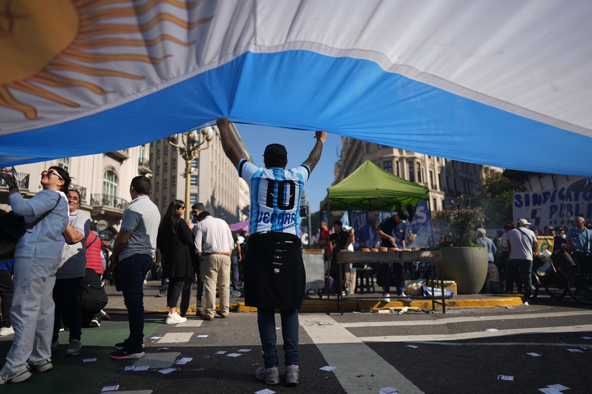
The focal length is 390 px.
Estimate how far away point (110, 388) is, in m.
2.76
